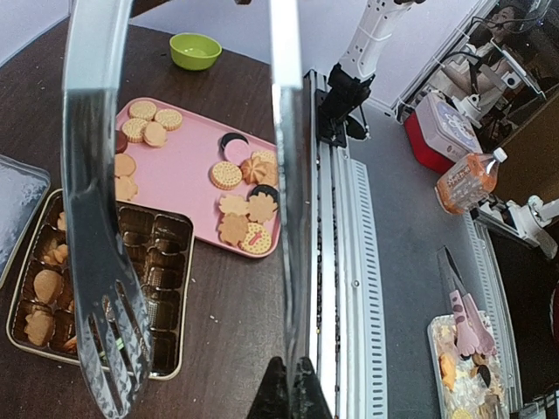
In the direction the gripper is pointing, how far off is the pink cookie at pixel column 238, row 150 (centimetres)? 39.8 centimetres along the approach axis.
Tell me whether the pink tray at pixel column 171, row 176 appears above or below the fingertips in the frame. The pink tray at pixel column 171, row 176 appears above the fingertips in the frame.
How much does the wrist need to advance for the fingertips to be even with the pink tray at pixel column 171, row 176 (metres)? Something like 0.326 metres.
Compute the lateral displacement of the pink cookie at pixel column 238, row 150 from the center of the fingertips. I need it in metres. It's 0.084 metres left.
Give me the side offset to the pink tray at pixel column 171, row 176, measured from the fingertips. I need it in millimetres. Looks like 172 millimetres left.
